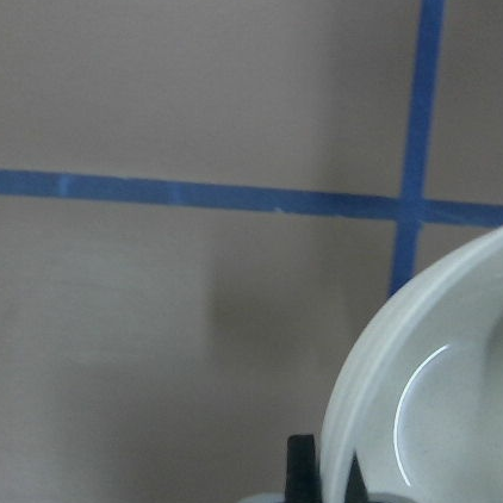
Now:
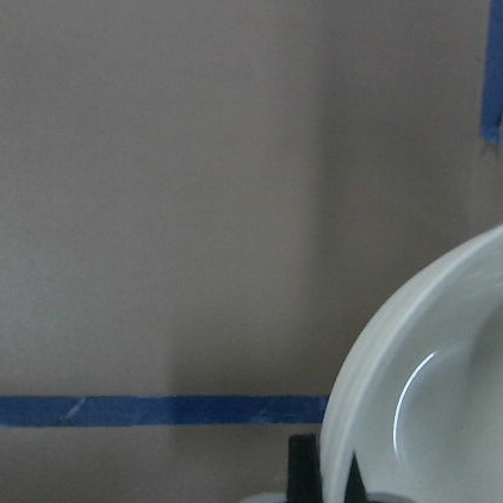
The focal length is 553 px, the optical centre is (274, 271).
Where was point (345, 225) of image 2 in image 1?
out of view
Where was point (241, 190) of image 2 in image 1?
out of view
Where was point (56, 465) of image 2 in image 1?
out of view
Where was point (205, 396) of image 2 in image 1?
out of view
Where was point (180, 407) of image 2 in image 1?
out of view
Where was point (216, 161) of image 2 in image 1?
out of view
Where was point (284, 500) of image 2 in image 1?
on the gripper
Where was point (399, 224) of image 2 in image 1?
out of view
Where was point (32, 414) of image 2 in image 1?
out of view
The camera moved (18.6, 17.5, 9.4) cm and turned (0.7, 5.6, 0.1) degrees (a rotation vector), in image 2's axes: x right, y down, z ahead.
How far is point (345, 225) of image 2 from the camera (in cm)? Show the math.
Match in image 1: out of view, so can't triangulate
Depth by eye ≈ 18.9 cm
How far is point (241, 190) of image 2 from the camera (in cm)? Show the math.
Match in image 1: out of view, so can't triangulate
Depth by eye ≈ 18.1 cm
